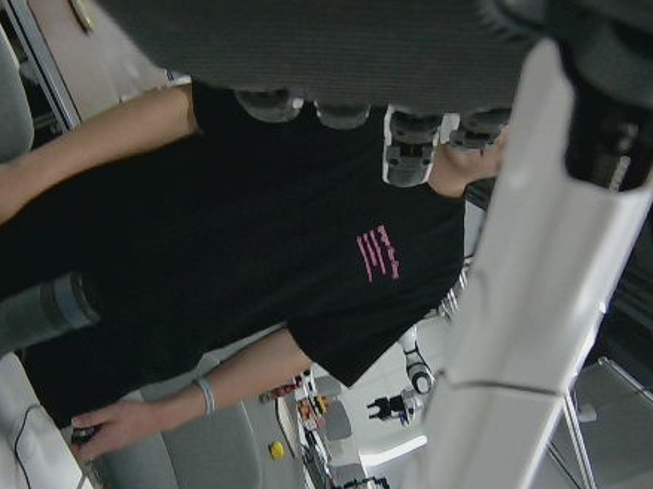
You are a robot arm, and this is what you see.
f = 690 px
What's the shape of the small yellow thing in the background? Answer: roughly round
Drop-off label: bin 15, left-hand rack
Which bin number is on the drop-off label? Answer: bin 15
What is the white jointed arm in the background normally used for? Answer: It's a robot arm, used for moving and handling objects.
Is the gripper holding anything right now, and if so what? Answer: No, it doesn't appear to be holding anything.
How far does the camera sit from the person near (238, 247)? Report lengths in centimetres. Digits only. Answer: 104.0
